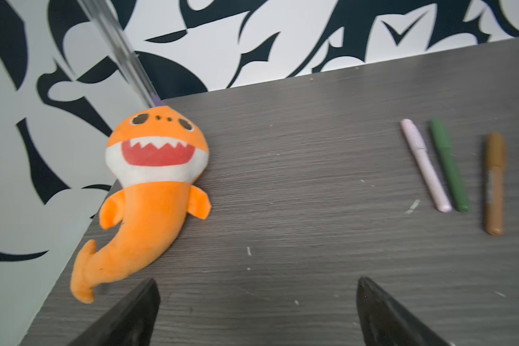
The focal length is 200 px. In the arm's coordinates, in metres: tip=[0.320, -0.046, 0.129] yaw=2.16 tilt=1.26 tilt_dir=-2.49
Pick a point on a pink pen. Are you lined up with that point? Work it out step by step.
Pink pen: at (416, 142)
Where the gripper would land, going straight down: (278, 339)
Gap right in the image ≈ 0.200 m
Gap up in the image ≈ 0.181 m
Image right, in the arm's axes = (cos(yaw), sin(yaw)) = (cos(2.16), sin(2.16)) = (-0.556, 0.831)
Image up, in the arm's axes = (-sin(yaw), cos(yaw)) = (-0.831, -0.556)
Move = gap right · image right + gap up · image up = 0.200 · (-0.556, 0.831) + 0.181 · (-0.831, -0.556) = (-0.262, 0.066) m
Target = tip + move = (0.320, -0.046) + (-0.262, 0.066) = (0.058, 0.020) m
Length of the move = √((-0.262)² + 0.066²) = 0.270 m
Lined up (within 0.02 m)? 0.270 ≥ 0.02, so no
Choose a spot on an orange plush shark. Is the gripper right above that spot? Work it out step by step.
Orange plush shark: at (156, 152)
Where the gripper would land, going straight down: (278, 339)
Gap right in the image ≈ -0.120 m
Gap up in the image ≈ 0.160 m
Image right, in the arm's axes = (cos(yaw), sin(yaw)) = (cos(2.16), sin(2.16)) = (-0.556, 0.831)
Image up, in the arm's axes = (-sin(yaw), cos(yaw)) = (-0.831, -0.556)
Move = gap right · image right + gap up · image up = -0.120 · (-0.556, 0.831) + 0.160 · (-0.831, -0.556) = (-0.066, -0.189) m
Target = tip + move = (0.320, -0.046) + (-0.066, -0.189) = (0.254, -0.235) m
Length of the move = √((-0.066)² + (-0.189)²) = 0.200 m
Lined up (within 0.02 m)? 0.200 ≥ 0.02, so no
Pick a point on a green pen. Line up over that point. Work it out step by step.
Green pen: at (440, 134)
Where the gripper would land, going straight down: (278, 339)
Gap right in the image ≈ 0.234 m
Gap up in the image ≈ 0.189 m
Image right, in the arm's axes = (cos(yaw), sin(yaw)) = (cos(2.16), sin(2.16)) = (-0.556, 0.831)
Image up, in the arm's axes = (-sin(yaw), cos(yaw)) = (-0.831, -0.556)
Move = gap right · image right + gap up · image up = 0.234 · (-0.556, 0.831) + 0.189 · (-0.831, -0.556) = (-0.287, 0.089) m
Target = tip + move = (0.320, -0.046) + (-0.287, 0.089) = (0.033, 0.043) m
Length of the move = √((-0.287)² + 0.089²) = 0.300 m
Lined up already (within 0.02 m)? 0.300 ≥ 0.02, so no
